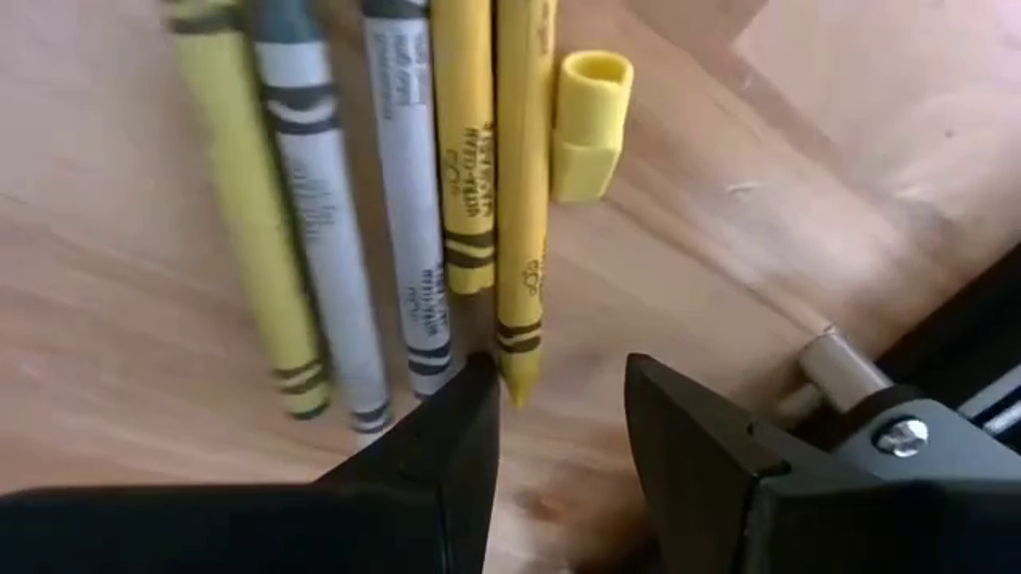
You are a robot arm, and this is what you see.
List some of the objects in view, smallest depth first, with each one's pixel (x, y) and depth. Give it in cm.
1. yellow crayon: [211, 48], 6.9 cm
2. white crayon: [396, 31], 7.0 cm
3. yellow crayon: [461, 29], 7.2 cm
4. white crayon: [302, 104], 7.2 cm
5. yellow crayon: [525, 27], 7.4 cm
6. yellow plastic cap: [594, 90], 7.6 cm

